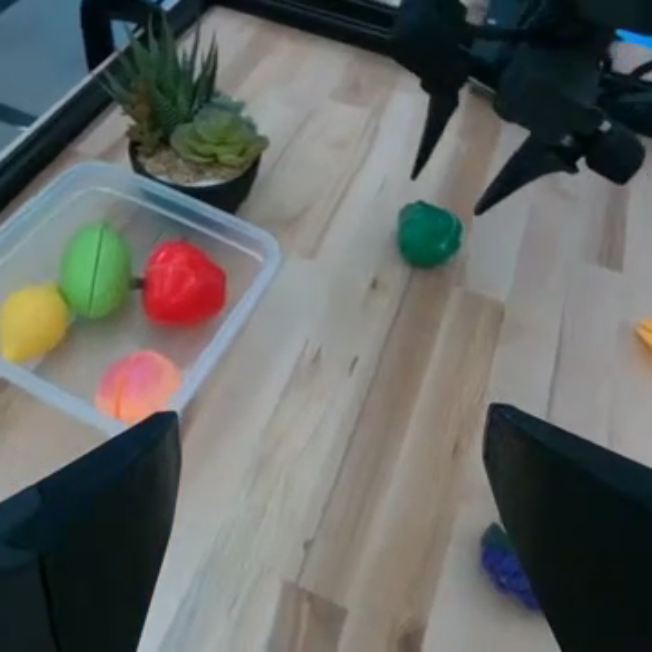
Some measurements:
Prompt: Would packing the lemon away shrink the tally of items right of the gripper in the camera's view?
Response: no

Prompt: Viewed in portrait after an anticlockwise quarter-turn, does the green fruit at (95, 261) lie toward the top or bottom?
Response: bottom

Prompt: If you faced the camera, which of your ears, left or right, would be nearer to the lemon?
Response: right

